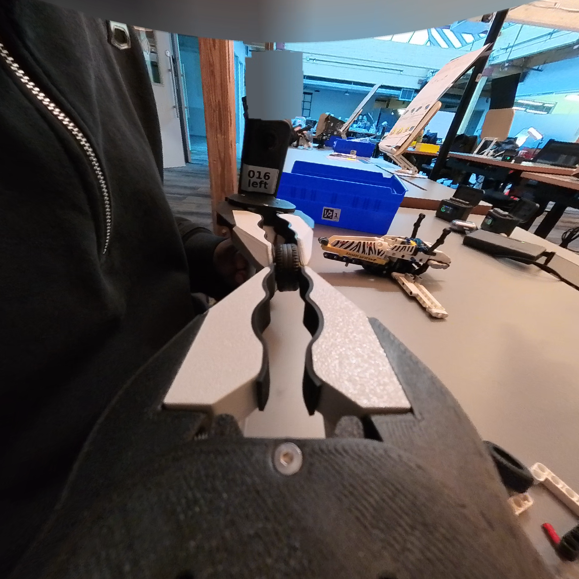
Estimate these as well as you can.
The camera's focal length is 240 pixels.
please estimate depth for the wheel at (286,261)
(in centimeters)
14.4 centimeters
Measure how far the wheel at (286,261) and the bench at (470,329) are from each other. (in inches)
11.7 inches
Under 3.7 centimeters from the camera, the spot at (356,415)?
no
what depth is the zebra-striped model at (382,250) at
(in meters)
0.373 meters
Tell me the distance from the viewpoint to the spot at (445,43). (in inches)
193.7 inches
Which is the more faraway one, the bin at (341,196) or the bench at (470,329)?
the bin
